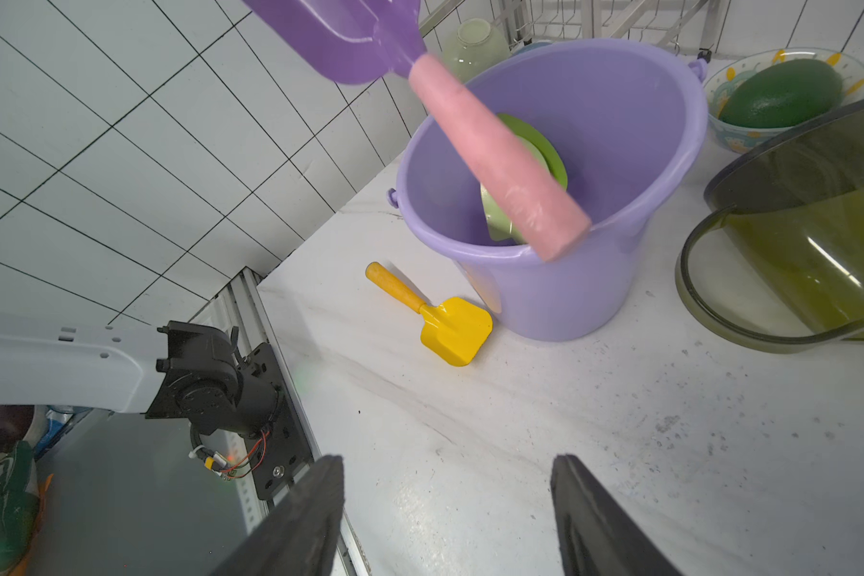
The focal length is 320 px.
Relative to the pink handle near x=539, y=207, does the yellow scoop near x=459, y=325 belong to the background or the foreground of the shot?
The background
If a pointer landed on the smooth wooden handle near x=379, y=274 when it was meant for the pink handle near x=539, y=207, which direction would correct it, right or left?
Right
If the gripper ignored the item closer to the image's top edge, which of the pink handle near x=539, y=207 or the yellow scoop near x=459, y=325 would it pick?
The yellow scoop
Suppose wrapping paper unrolled sideways across the frame reached the pink handle near x=539, y=207 first and the smooth wooden handle near x=379, y=274 second. Which edge, left or right, did it start at?
Right
